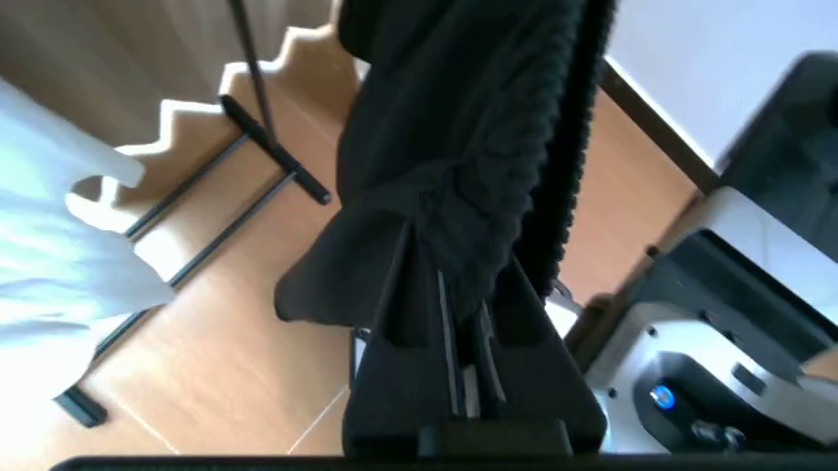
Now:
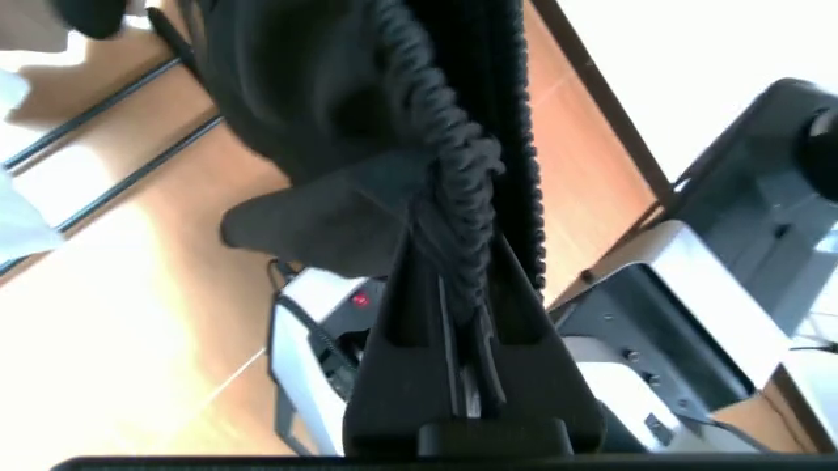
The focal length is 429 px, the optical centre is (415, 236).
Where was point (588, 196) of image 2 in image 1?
[641, 209]
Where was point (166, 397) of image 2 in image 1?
[259, 443]
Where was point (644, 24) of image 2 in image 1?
[668, 37]
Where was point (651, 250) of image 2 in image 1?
[710, 216]
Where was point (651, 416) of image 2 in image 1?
[740, 368]
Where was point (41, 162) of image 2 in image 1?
[143, 237]
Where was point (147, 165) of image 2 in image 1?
[228, 228]
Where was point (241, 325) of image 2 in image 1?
[321, 368]
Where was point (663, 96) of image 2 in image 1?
[700, 100]
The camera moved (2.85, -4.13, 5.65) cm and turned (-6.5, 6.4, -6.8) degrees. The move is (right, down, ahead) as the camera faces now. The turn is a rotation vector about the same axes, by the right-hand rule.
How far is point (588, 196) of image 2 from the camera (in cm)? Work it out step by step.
Same point in image 1: (641, 209)
Lens distortion: small
Without the rotation = (641, 209) rotated by (6.5, -6.4, 6.8) degrees = (589, 186)
Parallax in y = 186 − 196 = -10 px
Pixels from centre = 186 − 236 = -50 px
Depth = (focal length × move down − pixels from centre × move ahead) / parallax = (429 × (-4.13) − (-50) × 5.65) / (-10) = (-1771.77 − (-282.5)) / (-10) = -1489.27 / (-10) = 148.9 cm
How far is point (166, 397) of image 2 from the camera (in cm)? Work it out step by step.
Same point in image 1: (259, 443)
Lens distortion: small
Without the rotation = (259, 443) rotated by (6.5, -6.4, 6.8) degrees = (190, 372)
Parallax in y = 372 − 397 = -25 px
Pixels from centre = 372 − 236 = 136 px
Depth = (focal length × move down − pixels from centre × move ahead) / parallax = (429 × (-4.13) − 136 × 5.65) / (-25) = (-1771.77 − 768.4) / (-25) = -2540.17 / (-25) = 101.6 cm
